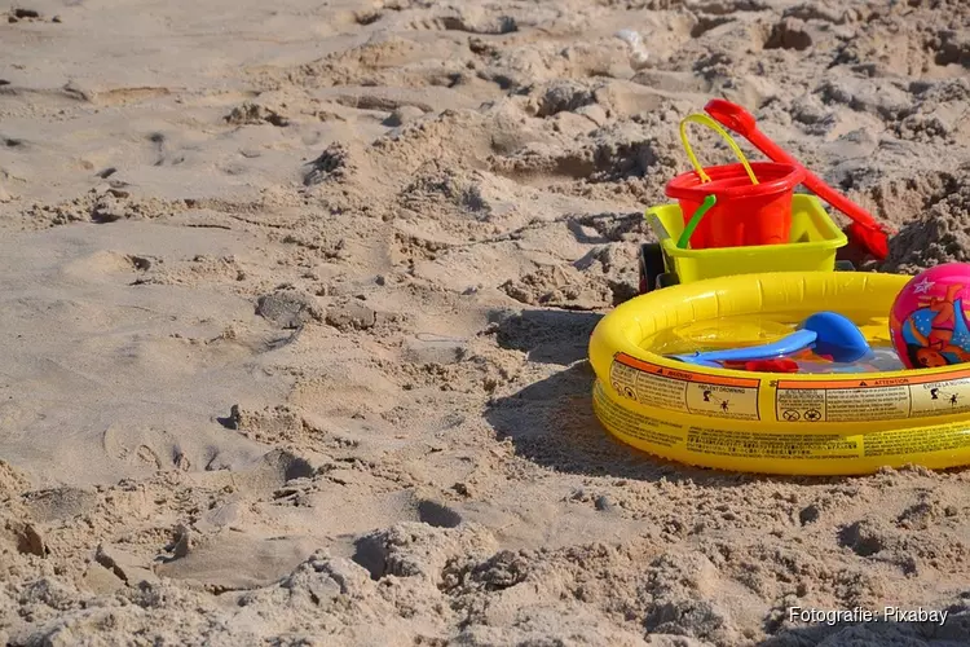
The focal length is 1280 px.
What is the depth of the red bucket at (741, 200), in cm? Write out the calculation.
Endpoints: (665, 190), (800, 182)
Physical size ~ 38.9 cm
Apparent size = sqrt((800 - 665)**2 + (190 - 182)**2) = 135 px
Distance = focal length * physical size / apparent size = 1280 * 38.9 / 135 = 368.8 cm
